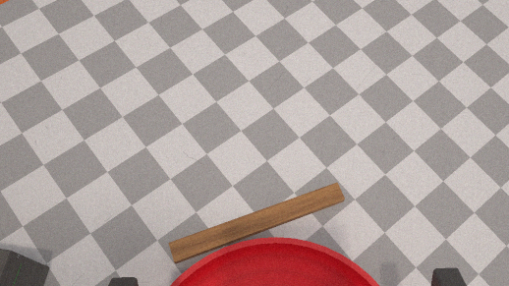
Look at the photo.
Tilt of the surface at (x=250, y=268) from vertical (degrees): 53
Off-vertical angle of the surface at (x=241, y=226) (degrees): 90
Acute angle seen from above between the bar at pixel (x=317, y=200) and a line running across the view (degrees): 20
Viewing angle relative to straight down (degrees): 25
